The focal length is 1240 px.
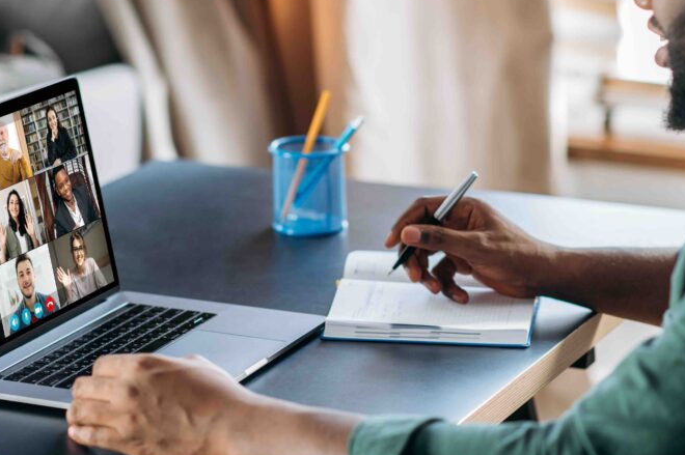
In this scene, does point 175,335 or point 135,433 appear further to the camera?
point 175,335

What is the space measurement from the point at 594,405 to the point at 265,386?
0.38 m

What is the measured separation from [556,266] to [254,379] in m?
0.39

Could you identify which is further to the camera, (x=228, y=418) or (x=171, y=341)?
(x=171, y=341)

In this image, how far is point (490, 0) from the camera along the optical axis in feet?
8.90

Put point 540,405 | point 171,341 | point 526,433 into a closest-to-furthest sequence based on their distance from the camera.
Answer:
point 526,433
point 171,341
point 540,405

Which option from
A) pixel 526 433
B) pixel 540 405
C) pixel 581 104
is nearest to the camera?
pixel 526 433

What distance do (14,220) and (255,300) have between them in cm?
30

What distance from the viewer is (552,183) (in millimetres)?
2806

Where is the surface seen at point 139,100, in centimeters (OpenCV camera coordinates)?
(-48, -30, 292)

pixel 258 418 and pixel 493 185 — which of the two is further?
pixel 493 185

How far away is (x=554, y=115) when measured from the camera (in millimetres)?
2772

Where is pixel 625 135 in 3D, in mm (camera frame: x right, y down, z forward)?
(692, -226, 3034)

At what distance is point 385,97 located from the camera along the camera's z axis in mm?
2897

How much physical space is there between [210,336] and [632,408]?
0.53 meters

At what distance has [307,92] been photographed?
10.3 feet

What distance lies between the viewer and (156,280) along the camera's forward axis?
1492 mm

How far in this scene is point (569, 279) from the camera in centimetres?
140

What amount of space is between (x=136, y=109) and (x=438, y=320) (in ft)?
5.67

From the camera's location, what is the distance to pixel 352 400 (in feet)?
3.83

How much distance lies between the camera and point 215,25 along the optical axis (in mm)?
2966

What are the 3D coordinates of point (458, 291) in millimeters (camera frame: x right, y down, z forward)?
(130, 72, 1399)

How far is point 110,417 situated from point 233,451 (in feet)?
0.42
